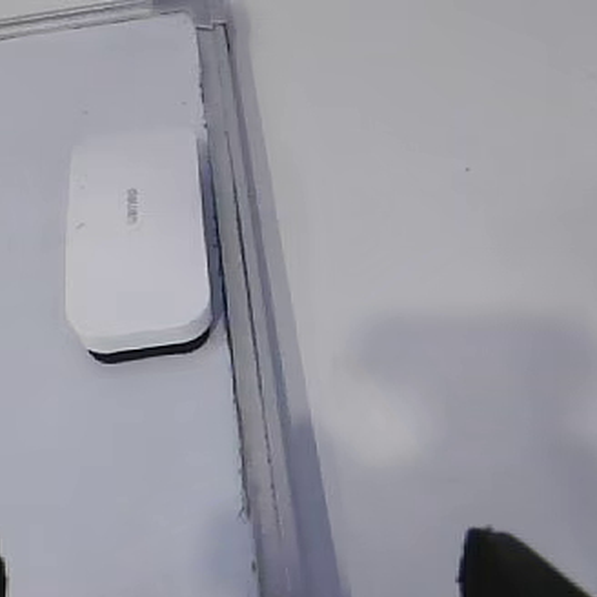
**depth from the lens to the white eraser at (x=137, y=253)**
Looks like 38.5 centimeters.

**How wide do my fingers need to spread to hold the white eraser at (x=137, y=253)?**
About 6.1 centimeters, judging by the image.

